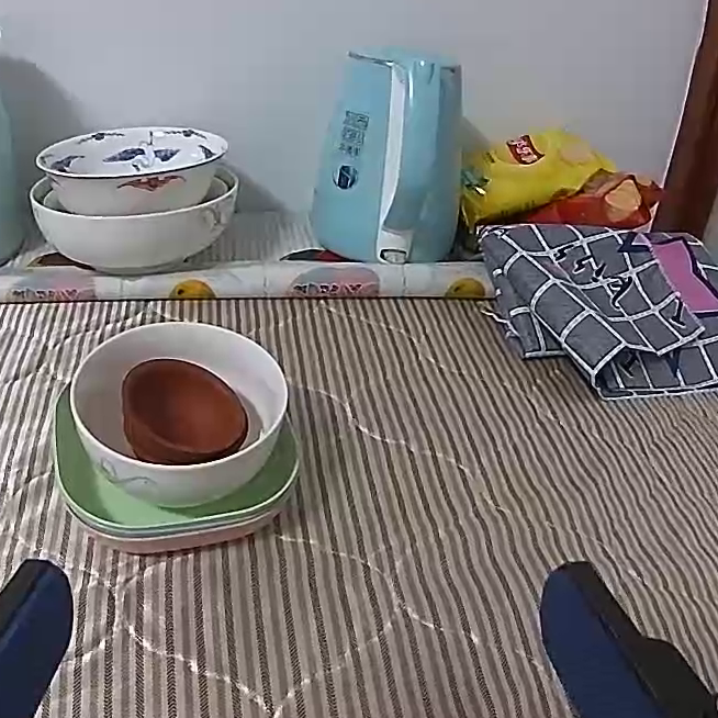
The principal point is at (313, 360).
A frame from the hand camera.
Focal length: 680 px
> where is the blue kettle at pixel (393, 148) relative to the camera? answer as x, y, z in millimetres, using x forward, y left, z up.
(562, -76, 211)
